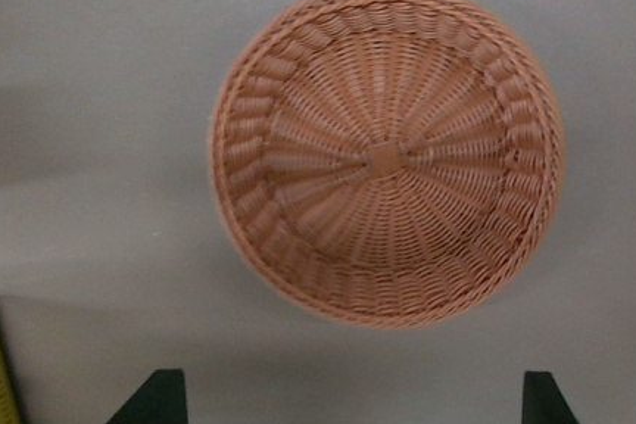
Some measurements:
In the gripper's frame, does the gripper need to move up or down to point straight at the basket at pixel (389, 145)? Up.
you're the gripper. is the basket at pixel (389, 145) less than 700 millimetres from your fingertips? Yes.
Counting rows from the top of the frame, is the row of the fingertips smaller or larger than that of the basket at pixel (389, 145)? Larger.
